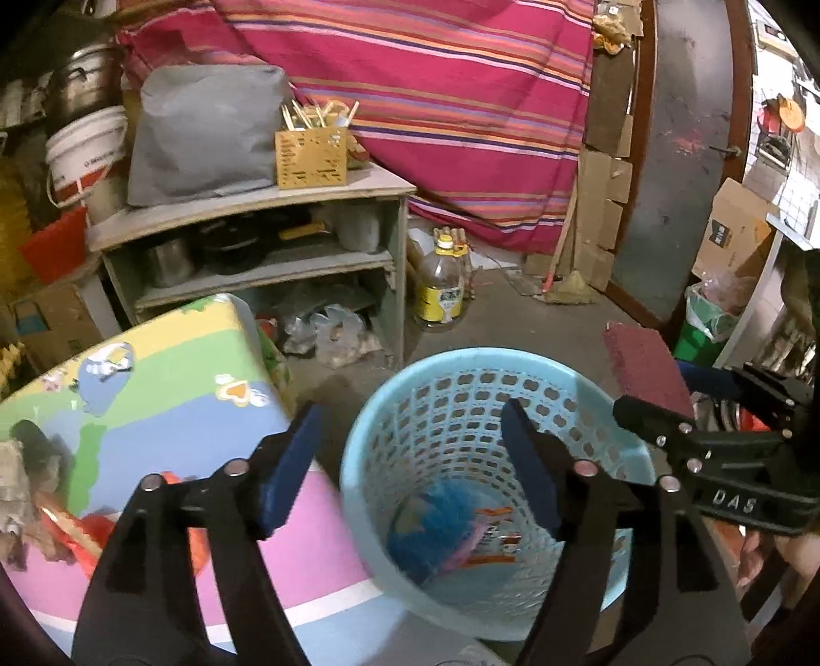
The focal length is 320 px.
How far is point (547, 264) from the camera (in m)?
1.47
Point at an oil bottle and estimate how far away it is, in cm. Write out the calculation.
Pixel: (439, 290)
Opposite edges: (436, 330), (445, 234)
Size in the image = sqrt((445 - 436)^2 + (330 - 234)^2) = 96 px
Real size ≈ 34.0 cm
Distance from the camera = focal length * real size / size in the image = 320 * 34.0 / 96 = 113.3 cm
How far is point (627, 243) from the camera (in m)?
1.25
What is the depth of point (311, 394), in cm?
87.8
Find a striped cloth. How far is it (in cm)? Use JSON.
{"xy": [474, 93], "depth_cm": 86.1}
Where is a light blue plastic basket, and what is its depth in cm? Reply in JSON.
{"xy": [431, 424], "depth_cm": 32.1}
